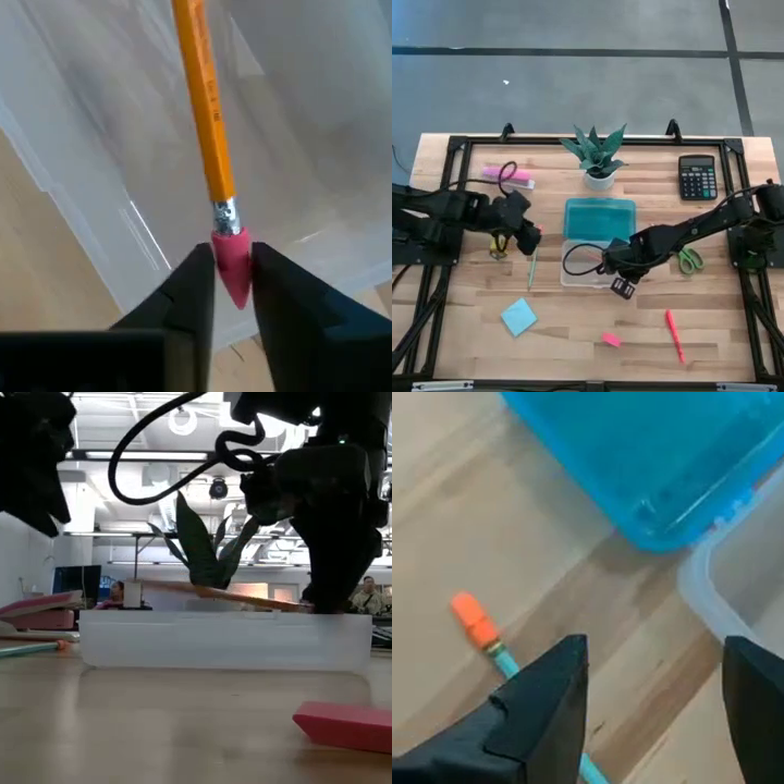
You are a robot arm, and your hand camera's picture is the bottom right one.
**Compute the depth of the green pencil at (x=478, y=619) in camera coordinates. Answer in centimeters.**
22.7 centimeters

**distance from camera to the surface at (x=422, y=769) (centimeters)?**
3.6 centimeters

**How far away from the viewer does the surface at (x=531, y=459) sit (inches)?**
9.8 inches

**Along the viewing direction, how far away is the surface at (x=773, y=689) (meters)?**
0.078 meters

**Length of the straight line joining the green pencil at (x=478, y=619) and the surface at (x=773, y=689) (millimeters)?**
168 millimeters

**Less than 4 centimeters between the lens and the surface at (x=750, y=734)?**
no

